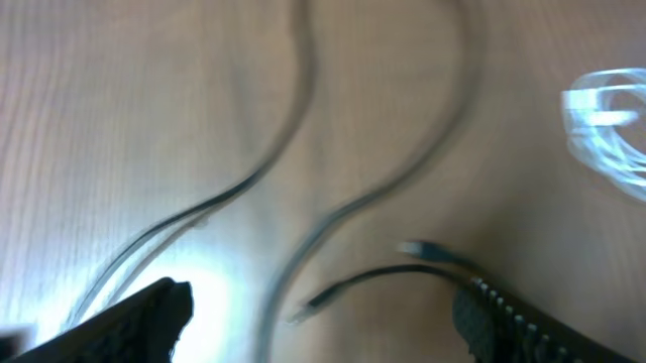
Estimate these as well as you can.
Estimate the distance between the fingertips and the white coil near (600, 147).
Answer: 276 millimetres
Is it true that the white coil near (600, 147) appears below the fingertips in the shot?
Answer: no
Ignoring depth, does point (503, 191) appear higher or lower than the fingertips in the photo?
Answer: higher
